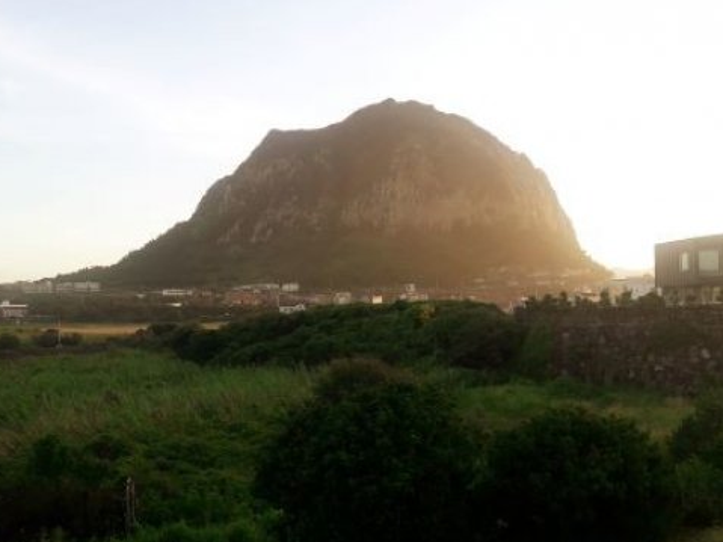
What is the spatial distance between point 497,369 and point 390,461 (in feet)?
65.1

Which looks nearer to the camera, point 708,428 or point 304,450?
point 304,450

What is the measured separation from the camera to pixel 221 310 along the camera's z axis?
73.9 meters

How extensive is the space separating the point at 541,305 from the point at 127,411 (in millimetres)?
14279

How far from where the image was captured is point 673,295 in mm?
34384

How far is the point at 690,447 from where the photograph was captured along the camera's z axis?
14.1 meters

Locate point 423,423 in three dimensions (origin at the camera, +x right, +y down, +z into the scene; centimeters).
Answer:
(70, 173, 1037)

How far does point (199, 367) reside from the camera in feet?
133

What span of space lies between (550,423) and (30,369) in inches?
1299

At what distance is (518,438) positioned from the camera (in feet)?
35.4

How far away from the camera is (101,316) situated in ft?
248

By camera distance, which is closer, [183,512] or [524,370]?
[183,512]

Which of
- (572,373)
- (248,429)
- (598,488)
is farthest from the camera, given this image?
(572,373)

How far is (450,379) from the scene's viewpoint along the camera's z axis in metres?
27.3

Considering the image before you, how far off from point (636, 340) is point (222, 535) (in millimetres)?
16879

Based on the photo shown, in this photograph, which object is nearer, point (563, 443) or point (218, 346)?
point (563, 443)

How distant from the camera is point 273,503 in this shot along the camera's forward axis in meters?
10.9

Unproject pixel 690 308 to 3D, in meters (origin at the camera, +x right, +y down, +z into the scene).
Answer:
(9.34, 1.07, 25.55)

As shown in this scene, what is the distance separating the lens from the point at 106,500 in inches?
569

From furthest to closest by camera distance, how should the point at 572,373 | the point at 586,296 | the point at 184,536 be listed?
the point at 586,296
the point at 572,373
the point at 184,536

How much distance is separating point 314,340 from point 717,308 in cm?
1828

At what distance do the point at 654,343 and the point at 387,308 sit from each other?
18.8 m

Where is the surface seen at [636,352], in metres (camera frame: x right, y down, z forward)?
(7.97, 2.37, 26.19)
